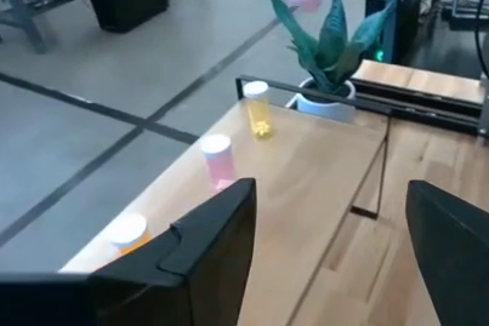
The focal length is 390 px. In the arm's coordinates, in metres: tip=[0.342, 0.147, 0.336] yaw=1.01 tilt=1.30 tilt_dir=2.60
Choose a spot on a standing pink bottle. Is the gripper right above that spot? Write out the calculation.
Standing pink bottle: pixel (217, 159)
Where the gripper would land: below the image
Error right in the image ≈ -0.098 m
Error up in the image ≈ 0.198 m
Image right, in the arm's axes = (cos(yaw), sin(yaw)) = (cos(1.01), sin(1.01)) = (0.532, 0.847)
Image up, in the arm's axes = (-sin(yaw), cos(yaw)) = (-0.847, 0.532)
Move = error right · image right + error up · image up = -0.098 · (0.532, 0.847) + 0.198 · (-0.847, 0.532) = (-0.220, 0.022) m
Target = tip + move = (0.342, 0.147) + (-0.220, 0.022) = (0.122, 0.169) m
Length of the move = √((-0.220)² + 0.022²) = 0.221 m
Lined up (within 0.02 m)? 0.221 ≥ 0.02, so no
